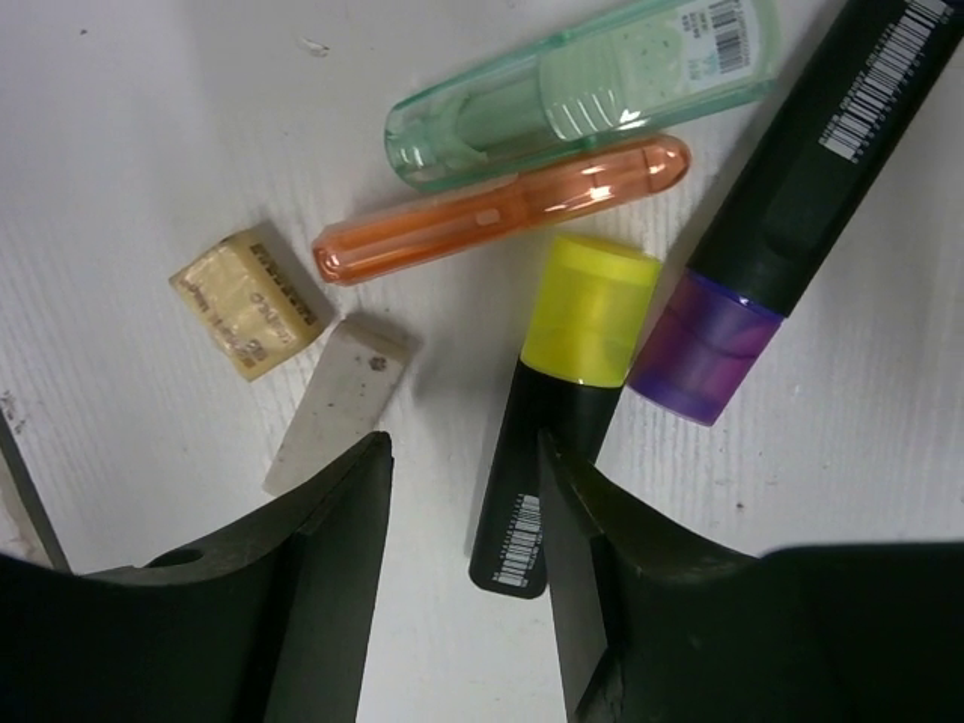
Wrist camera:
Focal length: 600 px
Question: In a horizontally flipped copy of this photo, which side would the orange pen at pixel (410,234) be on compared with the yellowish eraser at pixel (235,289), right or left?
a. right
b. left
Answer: b

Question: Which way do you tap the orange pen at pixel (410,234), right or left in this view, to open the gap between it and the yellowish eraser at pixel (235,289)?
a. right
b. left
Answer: a

